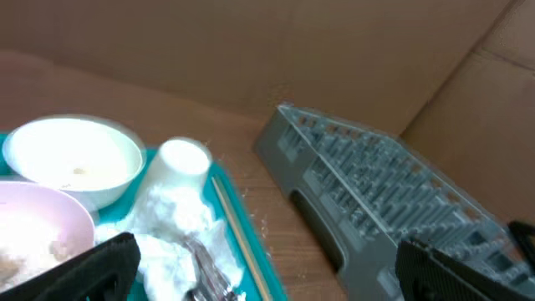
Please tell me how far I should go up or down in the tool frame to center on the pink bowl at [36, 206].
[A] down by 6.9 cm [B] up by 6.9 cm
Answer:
[A]
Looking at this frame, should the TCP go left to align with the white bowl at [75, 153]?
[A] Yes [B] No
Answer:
[A]
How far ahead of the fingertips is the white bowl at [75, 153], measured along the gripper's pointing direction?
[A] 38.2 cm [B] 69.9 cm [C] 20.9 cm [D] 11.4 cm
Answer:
[C]
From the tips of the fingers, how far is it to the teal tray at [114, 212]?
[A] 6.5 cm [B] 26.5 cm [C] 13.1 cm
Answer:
[B]
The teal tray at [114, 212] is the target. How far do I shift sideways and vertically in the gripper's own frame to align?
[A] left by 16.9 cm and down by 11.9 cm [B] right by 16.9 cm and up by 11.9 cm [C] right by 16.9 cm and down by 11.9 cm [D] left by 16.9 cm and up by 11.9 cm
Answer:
[A]
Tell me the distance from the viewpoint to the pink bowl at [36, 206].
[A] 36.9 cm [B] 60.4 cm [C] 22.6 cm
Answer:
[C]
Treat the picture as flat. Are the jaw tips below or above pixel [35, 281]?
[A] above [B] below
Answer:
[A]
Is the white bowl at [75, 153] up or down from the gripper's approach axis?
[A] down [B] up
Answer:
[A]
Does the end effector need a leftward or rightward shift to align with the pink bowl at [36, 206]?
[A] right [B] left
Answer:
[B]
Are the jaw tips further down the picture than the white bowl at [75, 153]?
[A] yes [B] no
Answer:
[A]
